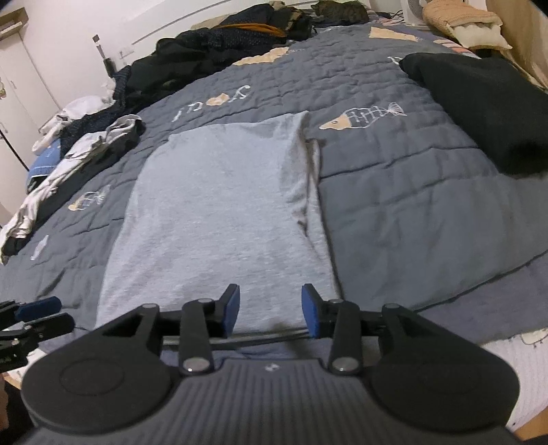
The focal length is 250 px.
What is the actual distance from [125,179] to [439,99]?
0.59m

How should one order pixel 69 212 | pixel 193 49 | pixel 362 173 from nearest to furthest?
1. pixel 362 173
2. pixel 69 212
3. pixel 193 49

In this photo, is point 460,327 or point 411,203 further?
point 411,203

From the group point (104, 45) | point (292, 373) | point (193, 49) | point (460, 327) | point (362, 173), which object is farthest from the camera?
point (104, 45)

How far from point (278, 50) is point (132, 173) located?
0.71 meters

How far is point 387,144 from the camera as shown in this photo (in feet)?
0.93

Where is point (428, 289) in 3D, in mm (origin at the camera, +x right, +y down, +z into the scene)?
(130, 49, 179)

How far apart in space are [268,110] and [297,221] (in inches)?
11.84

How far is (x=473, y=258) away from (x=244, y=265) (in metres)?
0.21

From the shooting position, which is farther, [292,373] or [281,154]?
[281,154]

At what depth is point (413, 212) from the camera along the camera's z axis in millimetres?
218

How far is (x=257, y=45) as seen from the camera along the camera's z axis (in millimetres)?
794

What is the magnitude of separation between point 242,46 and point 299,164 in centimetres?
83.6

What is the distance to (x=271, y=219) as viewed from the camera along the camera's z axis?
241 millimetres

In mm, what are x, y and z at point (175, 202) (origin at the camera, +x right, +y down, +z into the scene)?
(-118, -35, 300)

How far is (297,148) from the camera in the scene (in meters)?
0.27

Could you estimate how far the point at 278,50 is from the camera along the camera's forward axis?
77.9 centimetres

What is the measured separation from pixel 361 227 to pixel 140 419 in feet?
0.74

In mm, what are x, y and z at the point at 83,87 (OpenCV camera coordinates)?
(-1733, -1318, 1588)

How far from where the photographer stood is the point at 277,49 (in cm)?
78.8

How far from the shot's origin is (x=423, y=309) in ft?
0.59

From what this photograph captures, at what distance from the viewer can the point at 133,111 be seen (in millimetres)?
734

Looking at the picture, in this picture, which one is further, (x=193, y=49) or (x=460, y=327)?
(x=193, y=49)
